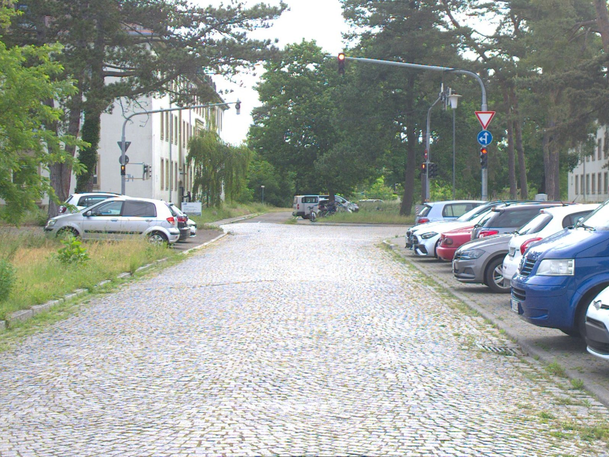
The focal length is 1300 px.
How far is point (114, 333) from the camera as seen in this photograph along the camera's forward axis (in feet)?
49.2

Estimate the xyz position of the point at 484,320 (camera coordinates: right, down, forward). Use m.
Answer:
(2.43, 1.23, 17.62)

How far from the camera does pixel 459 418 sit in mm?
9478

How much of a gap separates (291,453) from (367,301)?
11709 mm

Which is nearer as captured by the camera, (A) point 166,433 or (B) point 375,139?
(A) point 166,433

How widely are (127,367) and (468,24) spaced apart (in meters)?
69.9

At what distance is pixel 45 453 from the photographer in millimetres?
7972

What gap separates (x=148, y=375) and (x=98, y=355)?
1932 mm

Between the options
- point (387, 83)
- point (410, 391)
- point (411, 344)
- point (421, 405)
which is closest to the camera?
point (421, 405)

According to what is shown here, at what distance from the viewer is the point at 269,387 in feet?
34.9

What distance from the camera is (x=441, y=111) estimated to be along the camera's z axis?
77.8m

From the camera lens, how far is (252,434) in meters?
8.54

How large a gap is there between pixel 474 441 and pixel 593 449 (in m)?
0.82

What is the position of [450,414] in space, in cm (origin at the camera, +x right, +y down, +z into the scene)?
(109, 137, 972)

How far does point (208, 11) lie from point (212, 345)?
46.0m

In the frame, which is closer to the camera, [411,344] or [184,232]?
[411,344]

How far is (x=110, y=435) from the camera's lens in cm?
853

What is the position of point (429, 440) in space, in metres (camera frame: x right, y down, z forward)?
(0.81, 1.36, 8.43)

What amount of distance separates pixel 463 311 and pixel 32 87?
61.5 feet

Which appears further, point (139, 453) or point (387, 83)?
point (387, 83)

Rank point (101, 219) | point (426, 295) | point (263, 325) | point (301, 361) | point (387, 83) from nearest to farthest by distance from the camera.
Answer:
point (301, 361), point (263, 325), point (426, 295), point (101, 219), point (387, 83)

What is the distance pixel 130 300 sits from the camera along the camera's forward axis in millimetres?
19878

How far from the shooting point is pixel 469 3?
2968 inches
